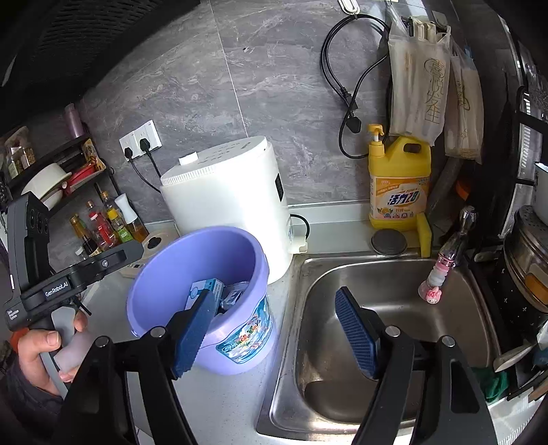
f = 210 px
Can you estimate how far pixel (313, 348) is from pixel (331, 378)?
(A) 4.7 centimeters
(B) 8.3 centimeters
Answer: B
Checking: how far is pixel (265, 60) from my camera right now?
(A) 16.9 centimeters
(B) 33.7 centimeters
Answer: B
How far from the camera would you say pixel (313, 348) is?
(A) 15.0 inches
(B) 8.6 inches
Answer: A
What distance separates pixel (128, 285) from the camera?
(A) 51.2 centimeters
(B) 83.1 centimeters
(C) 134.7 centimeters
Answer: A
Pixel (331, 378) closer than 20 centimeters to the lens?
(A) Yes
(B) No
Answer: B
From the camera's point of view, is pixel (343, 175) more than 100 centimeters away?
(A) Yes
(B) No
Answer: B
